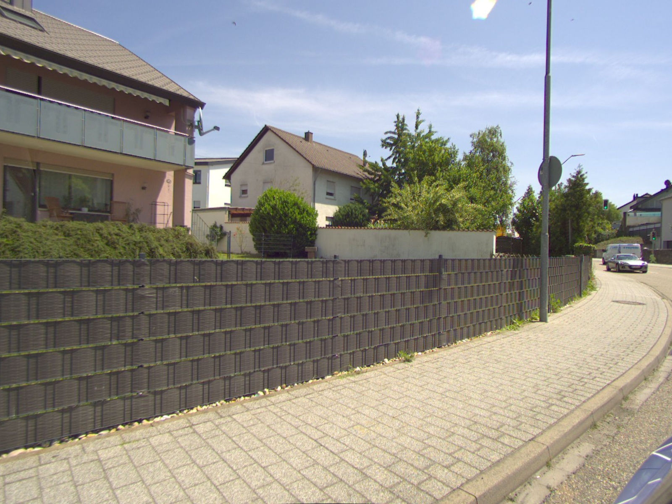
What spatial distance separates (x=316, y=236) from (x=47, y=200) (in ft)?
40.8

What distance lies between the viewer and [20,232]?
11.1 m

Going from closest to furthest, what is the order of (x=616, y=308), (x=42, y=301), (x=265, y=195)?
(x=42, y=301) → (x=616, y=308) → (x=265, y=195)

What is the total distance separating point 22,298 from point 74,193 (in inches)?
589

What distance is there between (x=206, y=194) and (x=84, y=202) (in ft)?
91.2

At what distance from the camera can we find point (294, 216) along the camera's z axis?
22.1m

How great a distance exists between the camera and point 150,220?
17.2 meters

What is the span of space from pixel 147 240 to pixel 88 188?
15.7 feet

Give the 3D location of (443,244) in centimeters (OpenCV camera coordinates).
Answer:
(474, -32, 1850)

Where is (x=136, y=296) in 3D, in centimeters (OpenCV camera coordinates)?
(-153, 33, 318)

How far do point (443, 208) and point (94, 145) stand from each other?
13.9m

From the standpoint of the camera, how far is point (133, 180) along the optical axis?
16.6 meters

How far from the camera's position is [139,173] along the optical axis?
55.0 ft

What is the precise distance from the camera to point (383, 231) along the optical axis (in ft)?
66.7

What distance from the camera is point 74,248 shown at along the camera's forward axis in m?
11.5

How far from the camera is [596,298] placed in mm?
11862

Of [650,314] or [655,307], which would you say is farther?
[655,307]

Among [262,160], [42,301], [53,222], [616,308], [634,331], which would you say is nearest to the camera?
[42,301]

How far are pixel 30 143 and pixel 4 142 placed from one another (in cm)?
73

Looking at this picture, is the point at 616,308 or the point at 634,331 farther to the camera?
the point at 616,308

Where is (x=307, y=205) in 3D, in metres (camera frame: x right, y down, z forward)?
(-1.77, -2.74, 25.48)

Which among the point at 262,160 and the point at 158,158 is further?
the point at 262,160

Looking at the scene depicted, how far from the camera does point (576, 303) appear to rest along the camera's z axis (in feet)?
34.4
